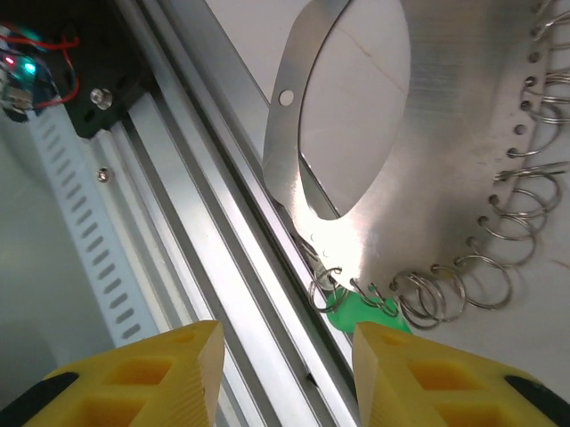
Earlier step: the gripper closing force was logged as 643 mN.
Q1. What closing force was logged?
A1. 643 mN

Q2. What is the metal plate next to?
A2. The metal plate is next to a long silver metal rail.

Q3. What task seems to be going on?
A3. Grasping

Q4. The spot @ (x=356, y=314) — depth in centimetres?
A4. Its depth is about 16.7 cm.

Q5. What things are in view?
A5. In view are a metal plate with an oval opening, wire rings, a flat green object, silver rails, a slotted white strip, some wiring and two yellow gripper fingers.

